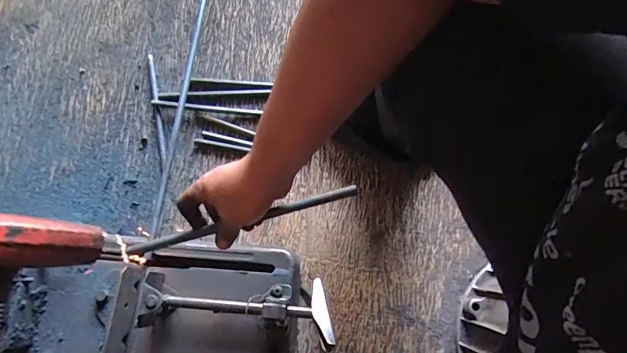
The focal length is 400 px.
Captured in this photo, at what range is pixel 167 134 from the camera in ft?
2.514

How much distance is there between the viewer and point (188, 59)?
2.662 feet

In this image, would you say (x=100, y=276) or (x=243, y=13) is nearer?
(x=100, y=276)

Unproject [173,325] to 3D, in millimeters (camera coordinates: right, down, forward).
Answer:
(-215, 228, 607)

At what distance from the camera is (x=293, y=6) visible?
838 millimetres

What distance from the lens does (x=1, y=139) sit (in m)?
0.787

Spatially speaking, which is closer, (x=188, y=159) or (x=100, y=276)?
(x=100, y=276)

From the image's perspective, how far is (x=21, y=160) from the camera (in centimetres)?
77.0

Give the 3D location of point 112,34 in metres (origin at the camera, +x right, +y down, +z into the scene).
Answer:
(-0.424, -0.298, 0.832)

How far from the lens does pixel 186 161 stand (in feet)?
2.478

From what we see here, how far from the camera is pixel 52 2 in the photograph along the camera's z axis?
2.848 feet

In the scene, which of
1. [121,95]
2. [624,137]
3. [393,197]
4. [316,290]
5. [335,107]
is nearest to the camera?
[624,137]

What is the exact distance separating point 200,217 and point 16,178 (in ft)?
1.788

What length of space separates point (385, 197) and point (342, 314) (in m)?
0.218

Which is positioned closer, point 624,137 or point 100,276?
point 624,137

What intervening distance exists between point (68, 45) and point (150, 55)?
7.45 inches

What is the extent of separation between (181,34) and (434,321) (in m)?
0.744

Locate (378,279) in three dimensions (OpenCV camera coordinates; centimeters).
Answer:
(11.3, 17.8, 68.7)

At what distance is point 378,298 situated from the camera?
0.678 metres

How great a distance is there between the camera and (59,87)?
0.807 metres

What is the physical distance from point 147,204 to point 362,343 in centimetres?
45.9

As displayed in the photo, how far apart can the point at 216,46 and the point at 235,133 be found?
0.202m

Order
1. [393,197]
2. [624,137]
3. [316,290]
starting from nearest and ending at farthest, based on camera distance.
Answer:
[624,137]
[316,290]
[393,197]
